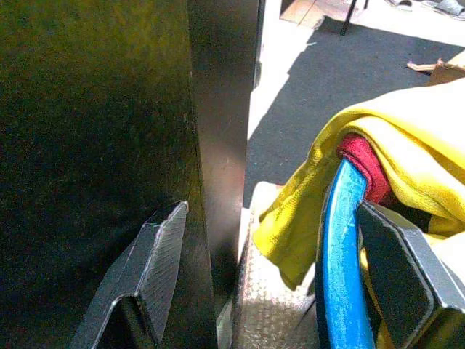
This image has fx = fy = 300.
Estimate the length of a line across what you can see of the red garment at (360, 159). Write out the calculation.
Actual size: about 3.1 cm
Edge pixels: (346, 136), (384, 197)
Size in pixels = sqrt((384 - 346)^2 + (197 - 136)^2) = 72 px
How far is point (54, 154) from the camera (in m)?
0.068
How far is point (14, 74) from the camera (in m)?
0.057
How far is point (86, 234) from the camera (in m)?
0.085
